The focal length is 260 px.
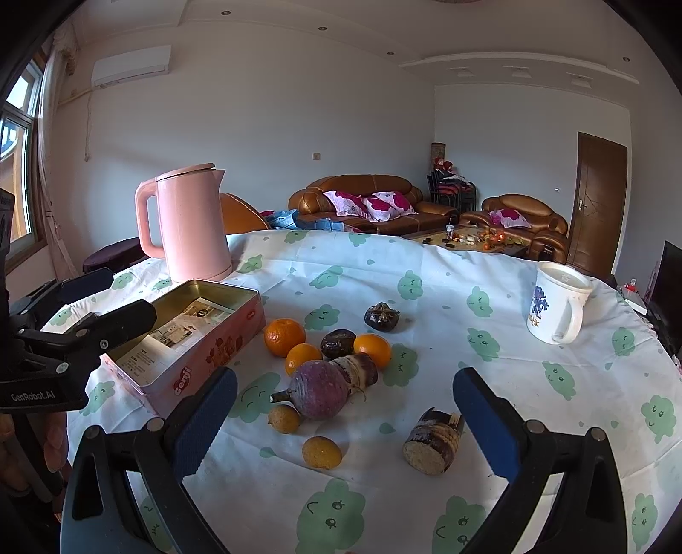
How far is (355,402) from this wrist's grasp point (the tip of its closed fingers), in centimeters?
11.9

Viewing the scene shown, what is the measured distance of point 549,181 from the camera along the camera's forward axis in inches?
107.60

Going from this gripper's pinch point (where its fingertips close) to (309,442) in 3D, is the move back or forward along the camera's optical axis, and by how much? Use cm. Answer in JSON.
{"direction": "forward", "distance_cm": 4.1}

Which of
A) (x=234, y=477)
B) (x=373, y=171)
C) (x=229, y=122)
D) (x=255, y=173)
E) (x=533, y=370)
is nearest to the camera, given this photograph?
(x=234, y=477)

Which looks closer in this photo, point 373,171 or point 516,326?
point 516,326

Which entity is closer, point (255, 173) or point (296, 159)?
point (255, 173)

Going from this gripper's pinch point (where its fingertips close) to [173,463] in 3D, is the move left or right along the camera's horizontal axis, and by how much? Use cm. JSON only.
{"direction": "left", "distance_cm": 5.1}

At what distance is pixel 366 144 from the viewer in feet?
10.357

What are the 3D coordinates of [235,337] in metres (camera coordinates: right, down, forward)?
(-0.127, 0.051, 0.284)

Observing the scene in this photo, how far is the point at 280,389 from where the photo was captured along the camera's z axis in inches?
9.48

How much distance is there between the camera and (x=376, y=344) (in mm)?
262

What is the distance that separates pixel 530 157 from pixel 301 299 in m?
4.311

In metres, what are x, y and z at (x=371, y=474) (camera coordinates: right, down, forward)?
(0.021, 0.136, 0.162)

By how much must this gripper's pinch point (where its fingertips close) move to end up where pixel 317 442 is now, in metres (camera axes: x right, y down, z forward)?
(-0.021, 0.073, 0.039)

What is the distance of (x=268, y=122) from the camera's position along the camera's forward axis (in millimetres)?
2268

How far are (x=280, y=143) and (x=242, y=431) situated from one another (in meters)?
2.930

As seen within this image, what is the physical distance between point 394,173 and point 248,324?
3.911m

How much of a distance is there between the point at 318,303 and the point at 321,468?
0.852ft

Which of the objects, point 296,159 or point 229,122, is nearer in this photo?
point 229,122

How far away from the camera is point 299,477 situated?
0.519ft

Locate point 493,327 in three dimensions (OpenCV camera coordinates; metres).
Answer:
(0.213, 0.049, 0.328)

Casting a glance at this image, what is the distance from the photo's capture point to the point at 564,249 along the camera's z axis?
2272 mm

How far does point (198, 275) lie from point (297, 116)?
2819 mm

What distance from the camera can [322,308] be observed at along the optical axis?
382 millimetres

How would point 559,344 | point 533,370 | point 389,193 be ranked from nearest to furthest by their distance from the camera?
point 533,370, point 559,344, point 389,193

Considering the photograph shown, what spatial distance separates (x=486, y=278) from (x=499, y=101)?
4492mm

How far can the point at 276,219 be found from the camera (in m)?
1.504
